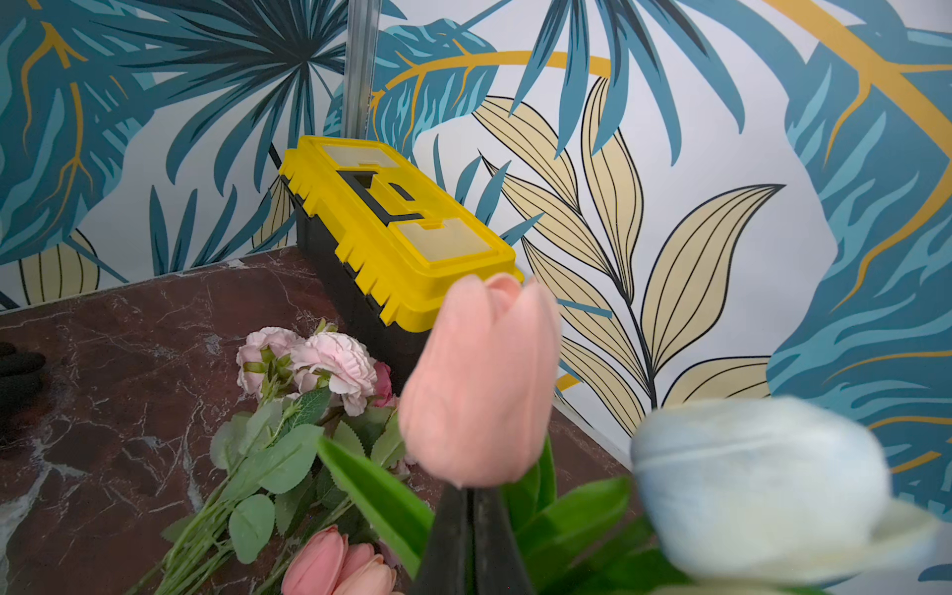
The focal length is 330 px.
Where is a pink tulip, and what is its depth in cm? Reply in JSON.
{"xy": [312, 573], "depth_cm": 22.3}
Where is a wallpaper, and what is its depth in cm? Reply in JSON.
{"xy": [699, 155], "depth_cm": 34.1}
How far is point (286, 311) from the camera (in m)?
0.47
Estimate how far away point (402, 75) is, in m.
0.53
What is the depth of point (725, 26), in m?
0.30
